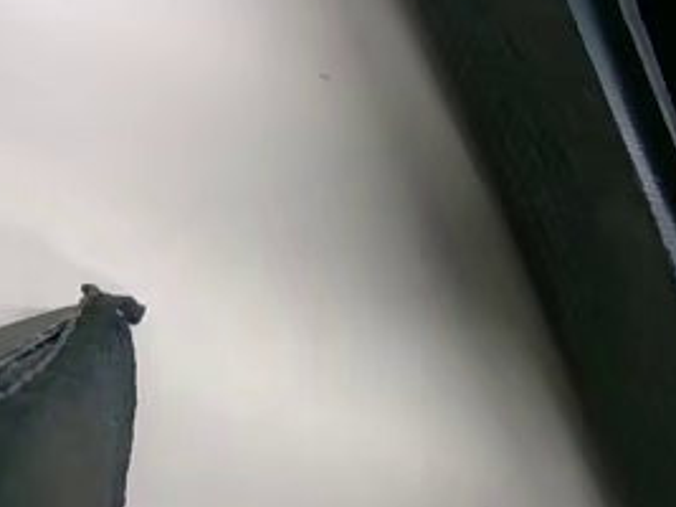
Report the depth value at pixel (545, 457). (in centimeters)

11.5 cm

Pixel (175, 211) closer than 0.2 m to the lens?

yes

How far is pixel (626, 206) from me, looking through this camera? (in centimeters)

10.2 cm

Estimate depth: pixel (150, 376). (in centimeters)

10.0 cm

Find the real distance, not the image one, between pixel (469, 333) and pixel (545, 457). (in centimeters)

1.8 cm

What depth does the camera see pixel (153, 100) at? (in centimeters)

10.6 cm

